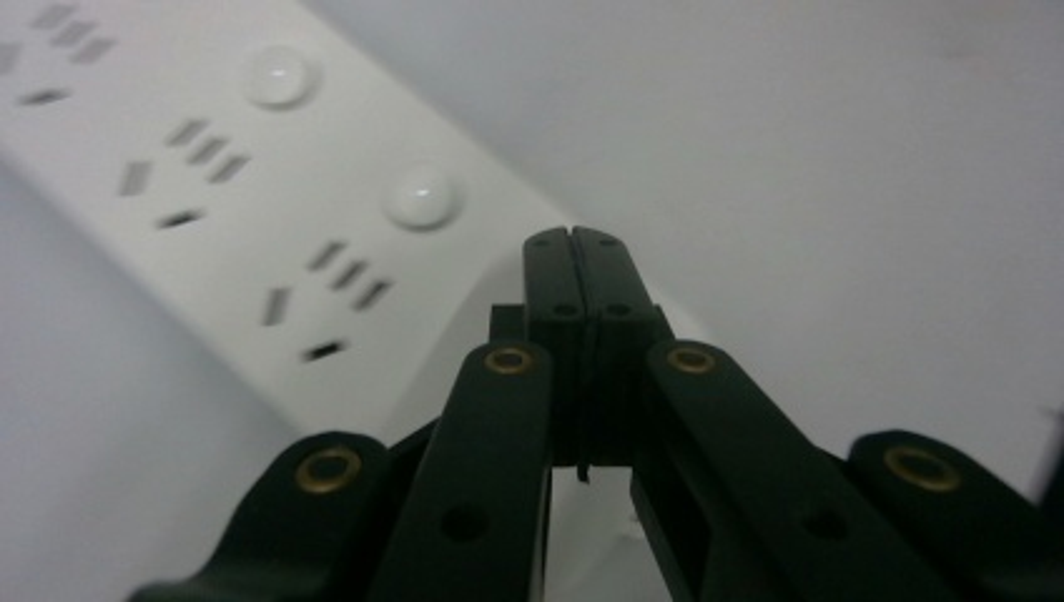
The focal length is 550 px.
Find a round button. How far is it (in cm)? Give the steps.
Location: (279, 81)
Edge pixels: (255, 101), (301, 55)
Span in pixels = √((301 - 255)² + (101 - 55)²) = 65 px
Physical span ≈ 1.4 cm
Distance = focal length · physical span / span in pixels = 550 · 1.4 / 65 = 11.8 cm
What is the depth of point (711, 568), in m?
0.057
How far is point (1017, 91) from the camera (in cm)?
15.5
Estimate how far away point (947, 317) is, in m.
0.142
